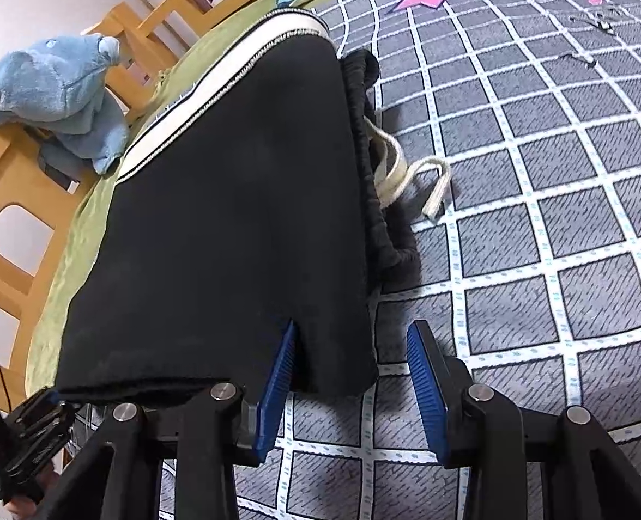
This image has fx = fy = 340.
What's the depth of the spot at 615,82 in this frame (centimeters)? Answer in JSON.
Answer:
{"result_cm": 12.7}
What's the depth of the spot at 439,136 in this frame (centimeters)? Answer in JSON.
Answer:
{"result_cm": 18.8}
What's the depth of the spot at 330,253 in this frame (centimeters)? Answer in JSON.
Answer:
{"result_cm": 12.8}
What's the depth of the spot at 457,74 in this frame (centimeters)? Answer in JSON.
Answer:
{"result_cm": 20.7}
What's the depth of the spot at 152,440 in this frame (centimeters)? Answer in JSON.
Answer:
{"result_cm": 6.8}
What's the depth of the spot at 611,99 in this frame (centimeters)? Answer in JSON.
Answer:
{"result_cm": 12.6}
